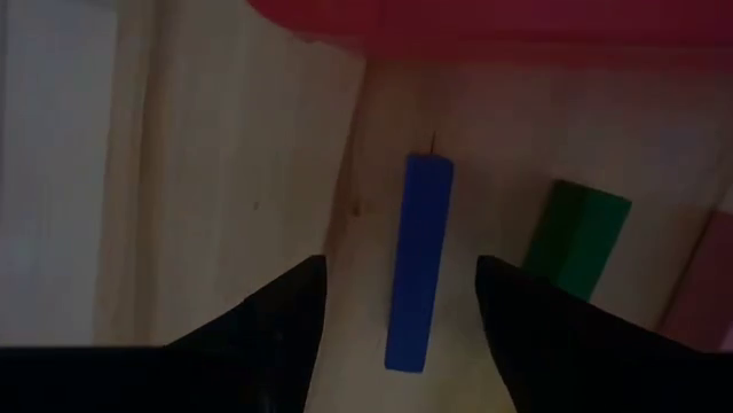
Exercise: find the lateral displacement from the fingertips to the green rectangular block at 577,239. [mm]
Roughly 62 millimetres to the right.
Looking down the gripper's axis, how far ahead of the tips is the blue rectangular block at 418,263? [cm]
The blue rectangular block at 418,263 is 2.3 centimetres ahead.
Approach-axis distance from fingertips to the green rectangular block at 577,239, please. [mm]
Looks like 21 millimetres.
